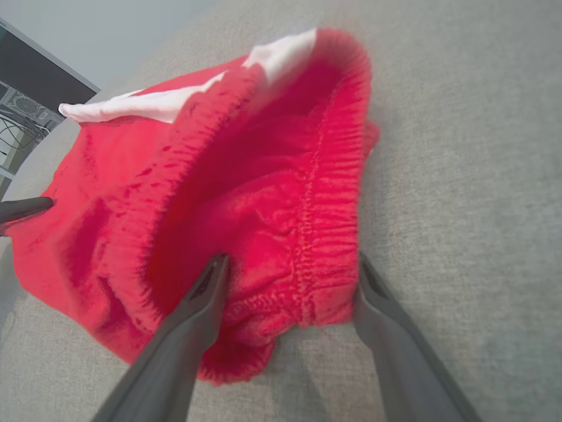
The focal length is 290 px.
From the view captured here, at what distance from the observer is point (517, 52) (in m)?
0.101

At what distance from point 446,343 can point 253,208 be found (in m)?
0.075

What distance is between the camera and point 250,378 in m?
0.106

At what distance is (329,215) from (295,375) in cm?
5.9

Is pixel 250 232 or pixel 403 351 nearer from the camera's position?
pixel 403 351

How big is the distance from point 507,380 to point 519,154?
66 mm

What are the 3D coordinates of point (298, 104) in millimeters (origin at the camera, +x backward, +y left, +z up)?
(-106, -6, 38)

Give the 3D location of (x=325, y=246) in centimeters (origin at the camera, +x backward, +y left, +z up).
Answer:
(-8.7, -1.3, -1.1)

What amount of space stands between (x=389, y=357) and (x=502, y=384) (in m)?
0.033

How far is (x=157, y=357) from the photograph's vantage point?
0.064m

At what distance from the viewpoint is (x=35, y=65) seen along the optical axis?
134.4 cm

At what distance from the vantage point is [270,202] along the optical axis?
0.104 m

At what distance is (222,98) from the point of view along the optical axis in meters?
0.091

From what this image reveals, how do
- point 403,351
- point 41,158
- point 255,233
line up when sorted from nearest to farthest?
1. point 403,351
2. point 255,233
3. point 41,158

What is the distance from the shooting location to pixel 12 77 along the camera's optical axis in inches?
48.23

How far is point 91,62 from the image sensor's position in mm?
740

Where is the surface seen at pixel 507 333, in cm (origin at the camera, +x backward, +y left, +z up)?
(-7.3, -6.1, -3.3)

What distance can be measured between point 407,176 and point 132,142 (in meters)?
0.185

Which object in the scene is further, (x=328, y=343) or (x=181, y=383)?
(x=328, y=343)

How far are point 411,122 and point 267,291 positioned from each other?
0.271ft

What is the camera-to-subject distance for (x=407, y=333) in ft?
0.221

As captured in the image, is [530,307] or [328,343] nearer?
[530,307]

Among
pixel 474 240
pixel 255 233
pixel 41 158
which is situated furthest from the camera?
pixel 41 158
